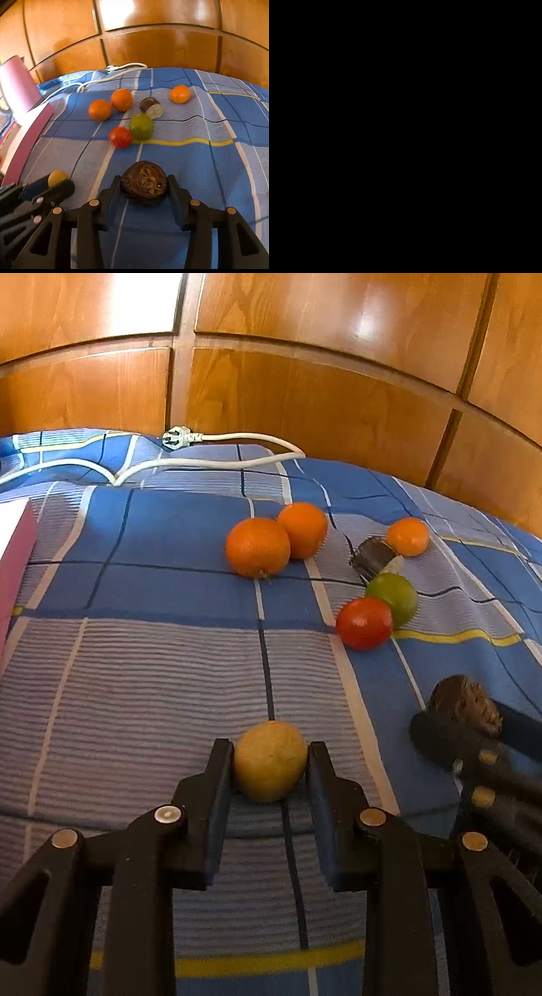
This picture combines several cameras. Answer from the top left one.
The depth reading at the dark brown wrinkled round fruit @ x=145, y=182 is four inches.
